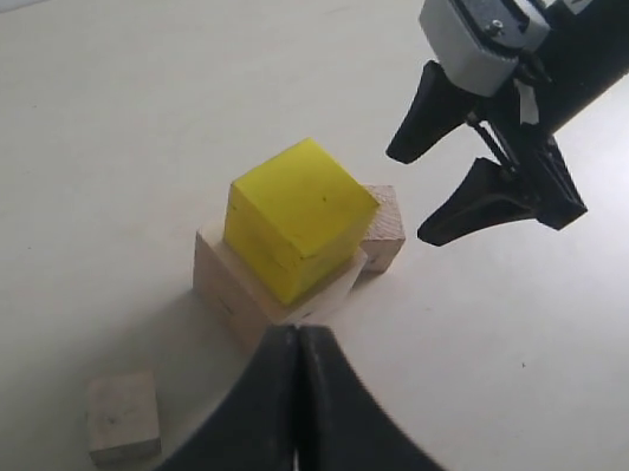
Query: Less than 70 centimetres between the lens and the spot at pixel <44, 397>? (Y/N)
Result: Y
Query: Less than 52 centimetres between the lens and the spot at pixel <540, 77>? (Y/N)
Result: Y
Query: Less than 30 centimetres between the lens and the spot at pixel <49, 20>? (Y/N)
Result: N
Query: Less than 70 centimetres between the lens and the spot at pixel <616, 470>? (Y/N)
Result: Y
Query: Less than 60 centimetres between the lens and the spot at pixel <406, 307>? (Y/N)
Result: Y
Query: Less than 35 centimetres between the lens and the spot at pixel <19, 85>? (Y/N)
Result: N
